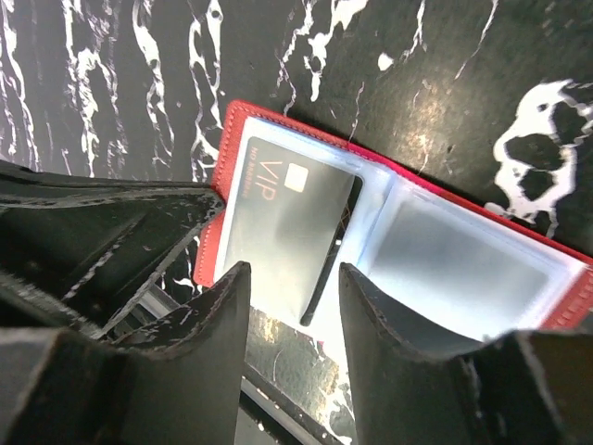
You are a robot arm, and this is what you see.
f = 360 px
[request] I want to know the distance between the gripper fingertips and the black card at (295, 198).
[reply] Roughly 3 centimeters.
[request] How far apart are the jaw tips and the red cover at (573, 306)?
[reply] 10 centimeters from the fingertips.
